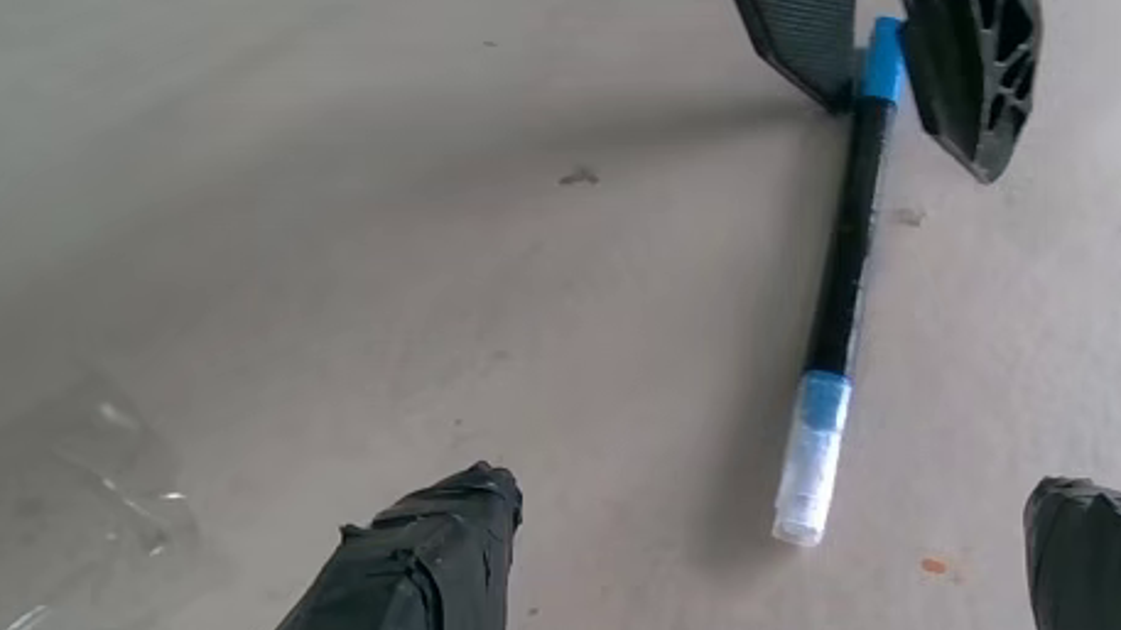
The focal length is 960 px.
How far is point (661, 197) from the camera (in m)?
0.207
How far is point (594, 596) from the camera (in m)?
0.160
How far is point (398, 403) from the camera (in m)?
0.178
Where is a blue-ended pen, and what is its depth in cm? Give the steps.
Pixel: (822, 403)
Opposite edges: (795, 541), (898, 22)
Size in pixels = sqrt((898 - 795)^2 + (541 - 22)^2) = 529 px
True size: about 9.5 cm
Depth = focal length * true size / size in pixels = 960 * 9.5 / 529 = 17.2 cm
